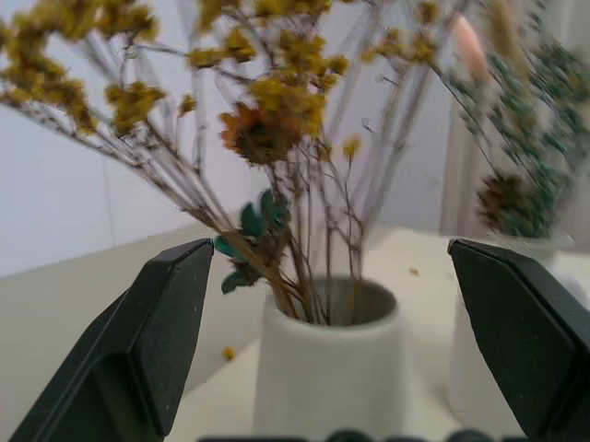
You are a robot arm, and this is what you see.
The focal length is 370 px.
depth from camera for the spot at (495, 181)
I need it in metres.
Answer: 0.222
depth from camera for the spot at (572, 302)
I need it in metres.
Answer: 0.067
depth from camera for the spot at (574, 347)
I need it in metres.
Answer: 0.060
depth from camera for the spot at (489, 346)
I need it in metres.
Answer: 0.084
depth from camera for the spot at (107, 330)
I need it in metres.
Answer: 0.061
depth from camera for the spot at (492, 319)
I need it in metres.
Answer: 0.082
